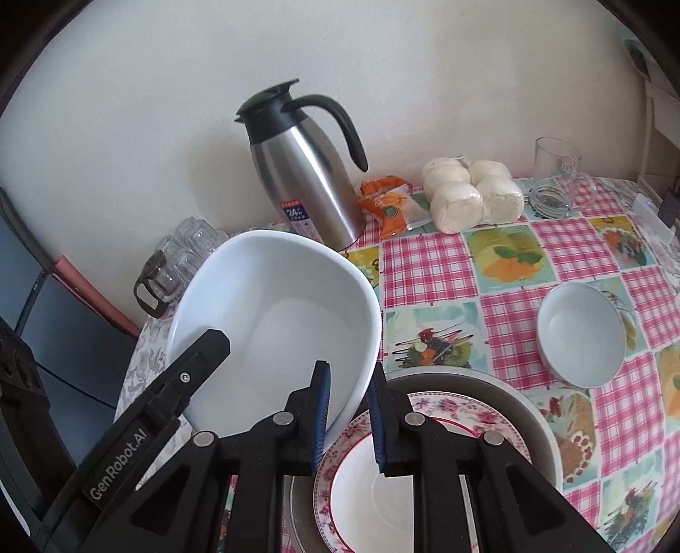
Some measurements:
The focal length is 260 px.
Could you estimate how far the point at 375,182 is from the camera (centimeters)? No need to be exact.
42 cm
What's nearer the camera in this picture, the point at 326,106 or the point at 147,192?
The point at 326,106
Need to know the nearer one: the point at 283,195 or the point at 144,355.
The point at 283,195
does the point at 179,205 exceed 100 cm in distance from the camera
No
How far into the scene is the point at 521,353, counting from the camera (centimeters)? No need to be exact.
24 cm
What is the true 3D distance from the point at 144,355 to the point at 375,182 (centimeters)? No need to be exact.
63 cm
